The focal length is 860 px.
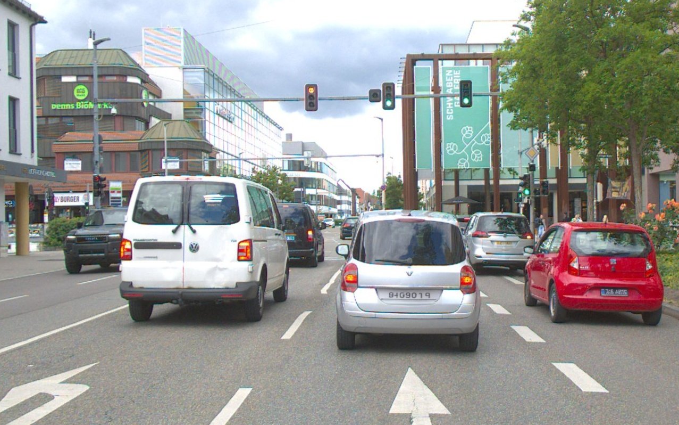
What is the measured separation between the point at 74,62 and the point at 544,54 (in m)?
63.8

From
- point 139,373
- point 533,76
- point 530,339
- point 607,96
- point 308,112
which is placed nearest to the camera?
point 139,373

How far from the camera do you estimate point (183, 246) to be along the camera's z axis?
11626mm

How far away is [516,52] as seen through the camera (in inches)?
1049

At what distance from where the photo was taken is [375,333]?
932cm

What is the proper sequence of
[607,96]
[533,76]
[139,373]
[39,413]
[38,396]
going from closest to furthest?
[39,413], [38,396], [139,373], [607,96], [533,76]

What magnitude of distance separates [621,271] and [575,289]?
713 mm

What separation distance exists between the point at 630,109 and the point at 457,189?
5660 cm

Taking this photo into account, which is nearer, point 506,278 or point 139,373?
point 139,373

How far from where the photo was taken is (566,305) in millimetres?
12116

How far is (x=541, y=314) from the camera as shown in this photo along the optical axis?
13.5 metres

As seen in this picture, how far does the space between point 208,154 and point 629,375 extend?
6918 cm

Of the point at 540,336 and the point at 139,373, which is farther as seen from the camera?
the point at 540,336

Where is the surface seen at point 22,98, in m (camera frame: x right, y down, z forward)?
(-14.11, -4.87, 39.72)

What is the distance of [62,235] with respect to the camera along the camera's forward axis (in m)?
61.6

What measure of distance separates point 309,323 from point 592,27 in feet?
42.6

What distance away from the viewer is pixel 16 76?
3958 cm

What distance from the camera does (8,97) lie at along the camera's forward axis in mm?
38303

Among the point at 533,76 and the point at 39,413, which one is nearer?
the point at 39,413

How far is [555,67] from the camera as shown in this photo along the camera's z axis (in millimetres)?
22637

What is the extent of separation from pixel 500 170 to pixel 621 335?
60700 mm

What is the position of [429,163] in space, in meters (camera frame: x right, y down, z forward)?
(6.80, -3.48, 64.04)

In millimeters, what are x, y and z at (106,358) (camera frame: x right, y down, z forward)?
(-2424, 1448, 9194)
